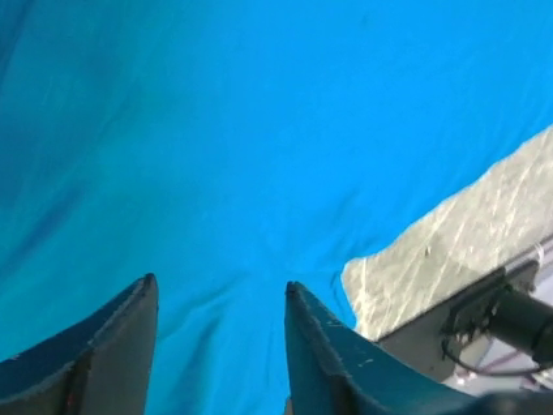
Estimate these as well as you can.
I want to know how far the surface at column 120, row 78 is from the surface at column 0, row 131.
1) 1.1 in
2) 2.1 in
2)
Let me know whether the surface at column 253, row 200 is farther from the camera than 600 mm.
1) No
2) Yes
1)
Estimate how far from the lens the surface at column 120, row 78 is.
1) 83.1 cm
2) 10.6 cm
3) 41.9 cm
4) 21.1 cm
4)
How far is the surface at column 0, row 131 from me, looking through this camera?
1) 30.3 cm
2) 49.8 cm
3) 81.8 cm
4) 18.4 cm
4)
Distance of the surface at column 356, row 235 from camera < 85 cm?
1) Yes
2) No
1)
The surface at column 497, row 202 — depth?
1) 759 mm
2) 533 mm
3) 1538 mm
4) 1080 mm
2)
